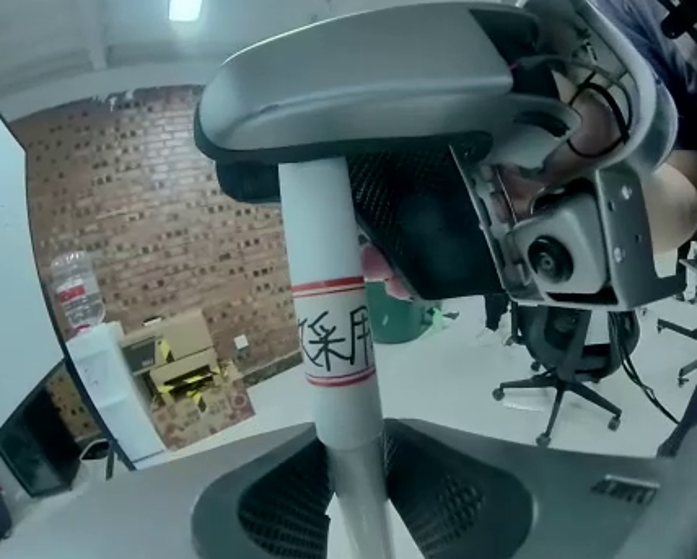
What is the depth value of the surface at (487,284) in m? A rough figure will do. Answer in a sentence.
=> From where the picture was taken, the surface at (487,284) is about 0.11 meters away.
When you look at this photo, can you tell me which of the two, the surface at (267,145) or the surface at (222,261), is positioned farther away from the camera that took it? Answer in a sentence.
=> Of the surface at (267,145) and the surface at (222,261), the more distant from the viewpoint is the surface at (222,261).
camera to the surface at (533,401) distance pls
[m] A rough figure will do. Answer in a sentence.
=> From the lens, the surface at (533,401) is about 1.06 meters away.
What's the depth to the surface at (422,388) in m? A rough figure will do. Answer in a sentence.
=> In this image, the depth of the surface at (422,388) is roughly 1.44 meters.
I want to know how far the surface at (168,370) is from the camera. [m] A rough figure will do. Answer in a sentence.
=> The surface at (168,370) is at a depth of 1.19 meters.
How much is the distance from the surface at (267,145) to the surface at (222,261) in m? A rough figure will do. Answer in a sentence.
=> The real-world distance between the surface at (267,145) and the surface at (222,261) is approximately 1.89 meters.
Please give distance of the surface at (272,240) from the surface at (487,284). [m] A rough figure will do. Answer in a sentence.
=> The Euclidean distance from the surface at (272,240) to the surface at (487,284) measures 1.99 meters.
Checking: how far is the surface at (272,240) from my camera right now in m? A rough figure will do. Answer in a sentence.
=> The camera's distance to the surface at (272,240) comes out to 1.95 meters.
